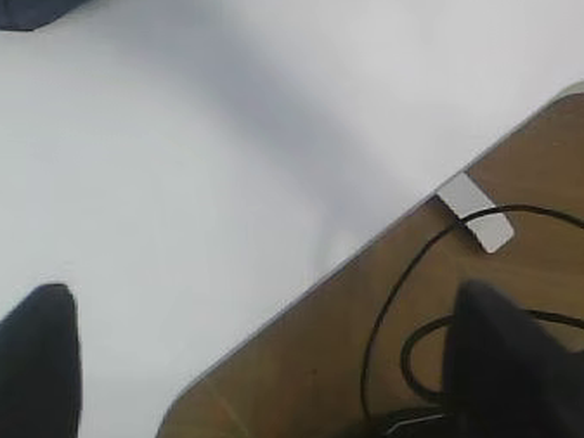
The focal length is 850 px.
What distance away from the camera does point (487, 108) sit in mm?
495

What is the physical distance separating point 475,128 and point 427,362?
0.686m

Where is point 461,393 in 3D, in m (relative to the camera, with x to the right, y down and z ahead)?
(0.022, 0.022, 0.115)

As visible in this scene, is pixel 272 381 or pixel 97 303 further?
pixel 272 381

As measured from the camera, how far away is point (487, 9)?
0.524 metres

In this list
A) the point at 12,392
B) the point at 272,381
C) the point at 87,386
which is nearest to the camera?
the point at 12,392

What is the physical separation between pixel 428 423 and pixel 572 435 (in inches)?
39.01

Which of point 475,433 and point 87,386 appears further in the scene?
point 87,386

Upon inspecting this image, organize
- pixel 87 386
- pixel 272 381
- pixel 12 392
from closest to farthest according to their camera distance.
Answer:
1. pixel 12 392
2. pixel 87 386
3. pixel 272 381

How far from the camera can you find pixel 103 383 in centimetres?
39.3

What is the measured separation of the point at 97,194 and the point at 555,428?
1.193ft

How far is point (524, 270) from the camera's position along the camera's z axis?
1.220m

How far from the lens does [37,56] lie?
450 mm

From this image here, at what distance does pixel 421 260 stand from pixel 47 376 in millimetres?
1102

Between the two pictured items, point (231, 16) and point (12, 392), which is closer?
point (12, 392)

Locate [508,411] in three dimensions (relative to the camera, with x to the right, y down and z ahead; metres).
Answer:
(0.024, 0.021, 0.099)

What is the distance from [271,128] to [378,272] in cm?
71.2

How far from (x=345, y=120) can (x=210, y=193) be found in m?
0.090

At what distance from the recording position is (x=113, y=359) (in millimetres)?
398

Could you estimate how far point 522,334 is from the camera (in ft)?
0.337

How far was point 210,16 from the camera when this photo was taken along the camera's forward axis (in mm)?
482

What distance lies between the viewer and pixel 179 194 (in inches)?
17.14

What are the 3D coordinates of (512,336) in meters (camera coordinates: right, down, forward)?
(0.025, 0.013, 0.102)
